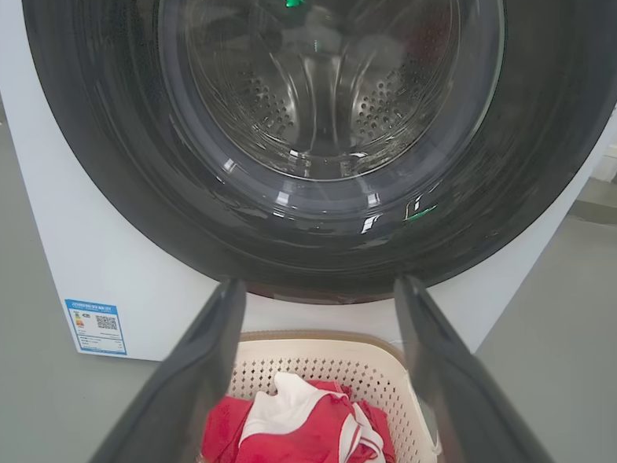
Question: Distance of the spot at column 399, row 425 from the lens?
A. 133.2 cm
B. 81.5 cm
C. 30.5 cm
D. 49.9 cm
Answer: D. 49.9 cm

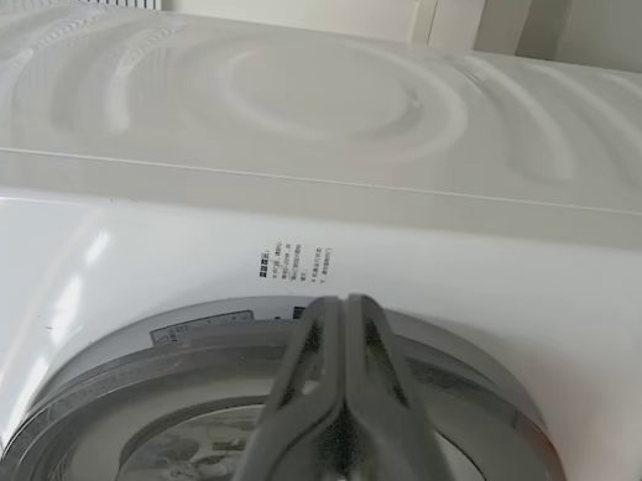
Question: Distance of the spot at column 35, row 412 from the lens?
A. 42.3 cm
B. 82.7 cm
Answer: A. 42.3 cm

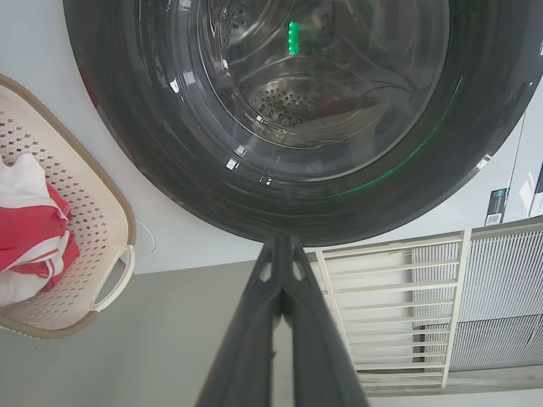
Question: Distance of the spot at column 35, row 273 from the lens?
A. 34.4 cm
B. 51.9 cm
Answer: A. 34.4 cm

